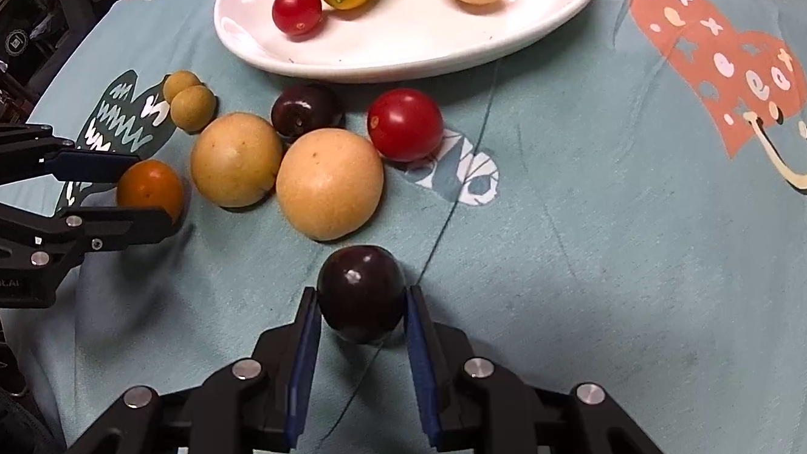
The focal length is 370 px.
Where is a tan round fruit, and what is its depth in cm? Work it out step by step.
Location: (330, 178)
Edges: (309, 237), (349, 133)
Size in the image = sqrt((349 - 309)^2 + (237 - 133)^2) = 111 px
Physical size ≈ 4.3 cm
Distance = focal length * physical size / size in the image = 370 * 4.3 / 111 = 14.3 cm
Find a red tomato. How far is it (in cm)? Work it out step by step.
Location: (404, 118)
Edges: (368, 133), (441, 116)
Size in the image = sqrt((441 - 368)^2 + (133 - 116)^2) = 75 px
Physical size ≈ 3.0 cm
Distance = focal length * physical size / size in the image = 370 * 3.0 / 75 = 14.8 cm
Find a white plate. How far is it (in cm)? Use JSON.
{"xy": [411, 33], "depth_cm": 18.6}
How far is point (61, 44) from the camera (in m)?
1.498
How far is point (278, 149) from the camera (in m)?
0.163
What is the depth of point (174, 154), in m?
0.202
